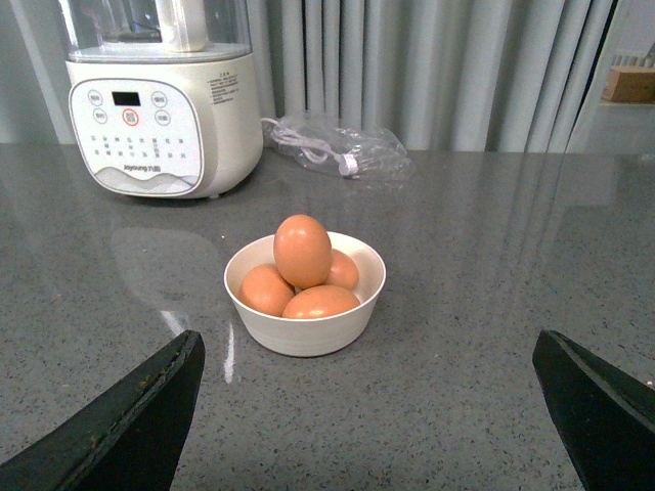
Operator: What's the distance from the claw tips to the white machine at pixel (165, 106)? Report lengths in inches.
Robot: 16.4
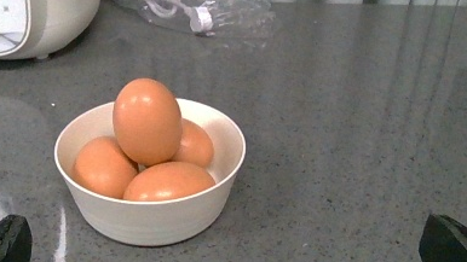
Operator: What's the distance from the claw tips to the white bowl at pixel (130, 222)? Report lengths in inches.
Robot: 7.0
